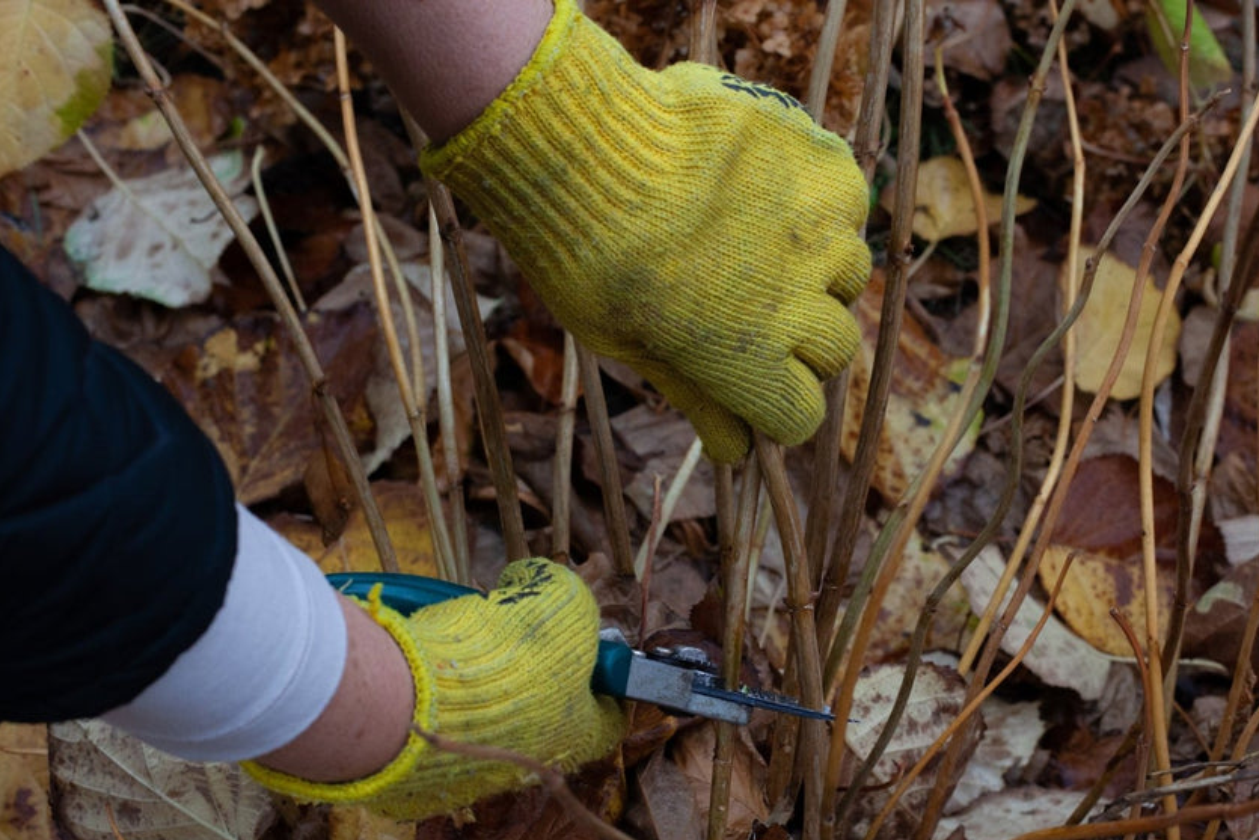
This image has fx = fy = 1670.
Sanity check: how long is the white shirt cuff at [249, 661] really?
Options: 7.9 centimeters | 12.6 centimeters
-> 7.9 centimeters
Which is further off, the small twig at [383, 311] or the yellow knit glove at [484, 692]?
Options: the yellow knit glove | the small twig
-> the small twig
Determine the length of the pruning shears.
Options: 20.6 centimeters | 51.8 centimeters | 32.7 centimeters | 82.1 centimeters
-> 20.6 centimeters
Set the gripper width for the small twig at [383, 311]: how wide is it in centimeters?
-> 0.5 centimeters
